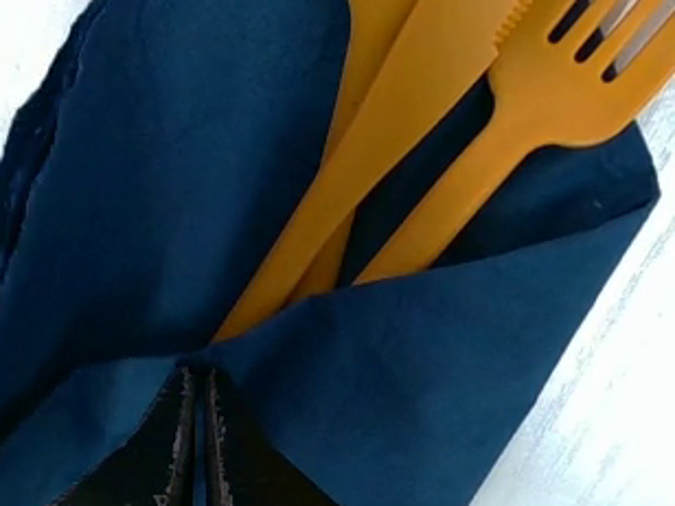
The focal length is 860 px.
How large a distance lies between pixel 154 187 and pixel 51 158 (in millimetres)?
20

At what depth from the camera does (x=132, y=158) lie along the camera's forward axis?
0.15 meters

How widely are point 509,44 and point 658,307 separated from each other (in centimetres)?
5.2

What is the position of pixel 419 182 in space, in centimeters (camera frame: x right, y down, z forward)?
(1.3, -1.1, 14.2)

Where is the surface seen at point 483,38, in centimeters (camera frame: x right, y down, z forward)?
(2.0, -3.0, 12.4)

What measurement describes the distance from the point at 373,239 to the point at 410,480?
46 millimetres

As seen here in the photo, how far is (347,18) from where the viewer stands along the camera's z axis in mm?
137

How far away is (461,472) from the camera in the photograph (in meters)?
0.16

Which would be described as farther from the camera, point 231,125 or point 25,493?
point 25,493

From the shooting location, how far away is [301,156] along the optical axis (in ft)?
0.47

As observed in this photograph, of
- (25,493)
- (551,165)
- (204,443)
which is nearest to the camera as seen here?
(204,443)

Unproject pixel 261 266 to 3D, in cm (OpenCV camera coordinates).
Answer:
(-1.3, 0.2, 14.9)

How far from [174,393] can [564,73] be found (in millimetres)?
76

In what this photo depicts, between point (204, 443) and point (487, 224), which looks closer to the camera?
point (204, 443)

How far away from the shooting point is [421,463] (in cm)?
15.5

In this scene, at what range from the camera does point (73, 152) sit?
15.2 centimetres

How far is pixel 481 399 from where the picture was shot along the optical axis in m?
0.15

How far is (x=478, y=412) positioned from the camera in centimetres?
15.1

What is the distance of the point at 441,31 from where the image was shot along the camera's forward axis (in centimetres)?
12.5

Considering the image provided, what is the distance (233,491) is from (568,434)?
8.5 cm

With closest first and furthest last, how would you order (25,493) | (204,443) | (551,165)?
1. (204,443)
2. (551,165)
3. (25,493)

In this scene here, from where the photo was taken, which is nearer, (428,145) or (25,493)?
(428,145)

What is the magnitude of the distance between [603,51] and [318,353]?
0.213 feet
